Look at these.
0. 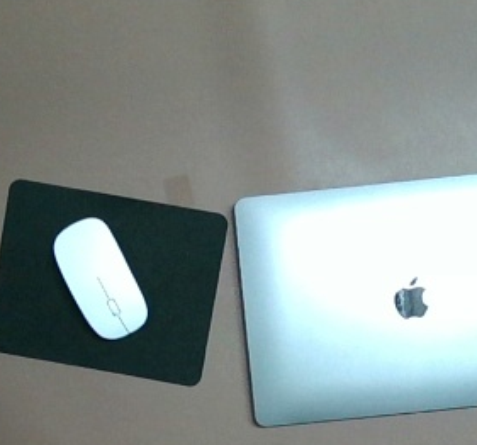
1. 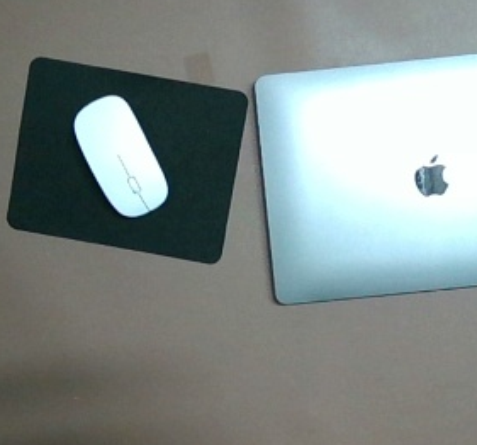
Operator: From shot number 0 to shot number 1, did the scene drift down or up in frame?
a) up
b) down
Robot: a) up
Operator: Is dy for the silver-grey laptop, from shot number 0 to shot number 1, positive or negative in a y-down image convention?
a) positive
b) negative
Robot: b) negative
